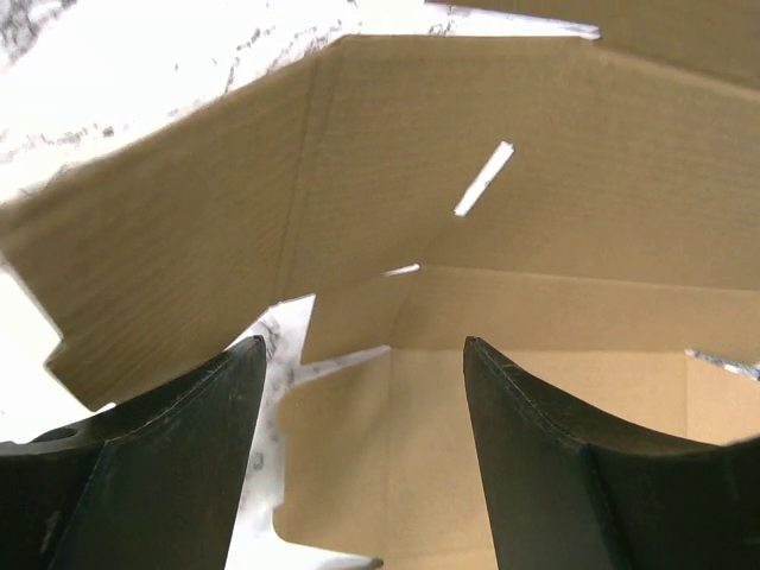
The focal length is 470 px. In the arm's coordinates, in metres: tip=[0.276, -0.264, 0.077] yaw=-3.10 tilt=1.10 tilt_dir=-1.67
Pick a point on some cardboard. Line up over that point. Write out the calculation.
Cardboard: at (511, 239)
Where the gripper would land: (334, 359)
Offset right in the picture ~ 0.047 m
Offset up in the picture ~ 0.036 m
Picture right, in the arm's axes = (cos(yaw), sin(yaw)) = (cos(-3.10), sin(-3.10)) = (-0.999, -0.042)
Picture up, in the arm's axes = (-sin(yaw), cos(yaw)) = (0.042, -0.999)
Move = offset right * picture right + offset up * picture up = 0.047 * (-0.999, -0.042) + 0.036 * (0.042, -0.999) = (-0.045, -0.038) m
New position = tip + move = (0.276, -0.264) + (-0.045, -0.038) = (0.231, -0.302) m
Distance to move = sqrt((-0.045)**2 + (-0.038)**2) = 0.059 m
Lined up already (within 0.02 m)? 0.059 >= 0.02, so no
